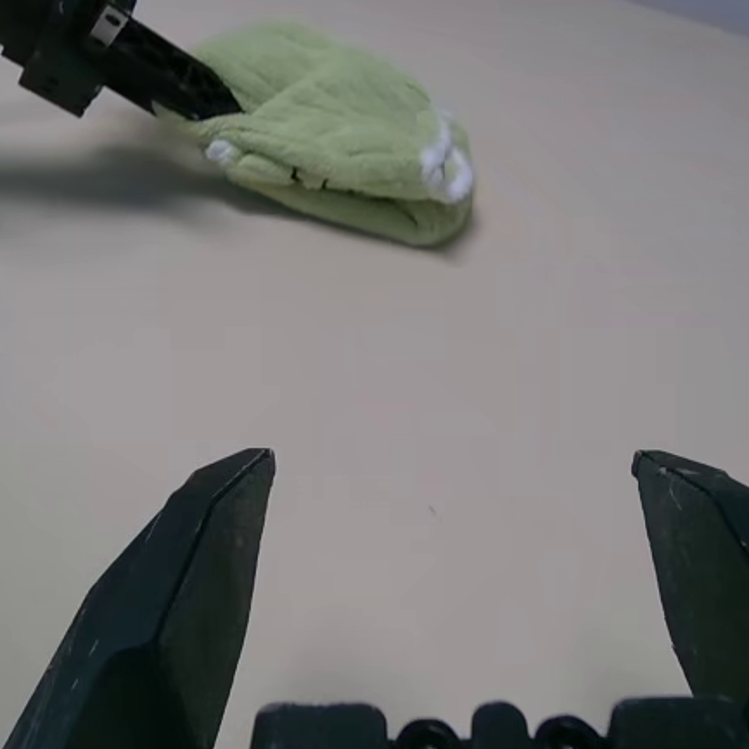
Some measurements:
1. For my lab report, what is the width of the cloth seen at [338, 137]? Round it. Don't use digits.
Thirteen centimetres.
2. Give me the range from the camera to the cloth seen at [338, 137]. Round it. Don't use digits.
Thirty-two centimetres.
